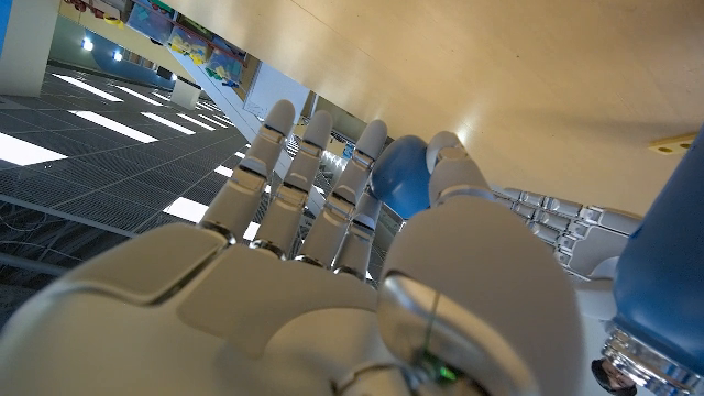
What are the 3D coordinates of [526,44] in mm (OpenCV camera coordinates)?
(228, -187, 310)

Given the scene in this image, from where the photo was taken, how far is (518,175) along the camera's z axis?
0.93 m

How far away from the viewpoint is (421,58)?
47.8cm

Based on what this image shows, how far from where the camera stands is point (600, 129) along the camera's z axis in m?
0.40

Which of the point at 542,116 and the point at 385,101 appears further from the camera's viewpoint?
the point at 385,101

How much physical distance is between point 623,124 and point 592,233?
0.613 ft

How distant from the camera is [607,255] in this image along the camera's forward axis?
0.29 m

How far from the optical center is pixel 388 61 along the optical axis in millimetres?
559

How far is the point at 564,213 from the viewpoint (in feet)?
1.06

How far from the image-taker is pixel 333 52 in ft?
2.22

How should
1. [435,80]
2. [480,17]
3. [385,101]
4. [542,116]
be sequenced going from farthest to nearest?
[385,101] > [435,80] > [542,116] > [480,17]

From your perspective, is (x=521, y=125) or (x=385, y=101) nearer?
(x=521, y=125)

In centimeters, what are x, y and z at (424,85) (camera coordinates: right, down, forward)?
(18.6, -26.5, 58.9)

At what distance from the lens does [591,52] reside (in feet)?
0.89

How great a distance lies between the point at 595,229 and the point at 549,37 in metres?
0.22

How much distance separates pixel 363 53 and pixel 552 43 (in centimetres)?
39.9

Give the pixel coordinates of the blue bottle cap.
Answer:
(402, 175)

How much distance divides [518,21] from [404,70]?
0.31 m
